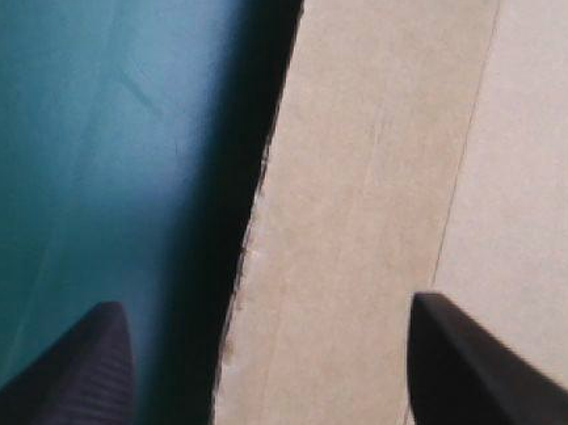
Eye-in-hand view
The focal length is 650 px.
> How much distance separates the camera from the point at <529, 218>?
272 millimeters
> How much distance separates the camera from the point at <484, 354>?
95 millimeters
> How much distance separates the camera from the point at <417, 358>?
114 millimeters
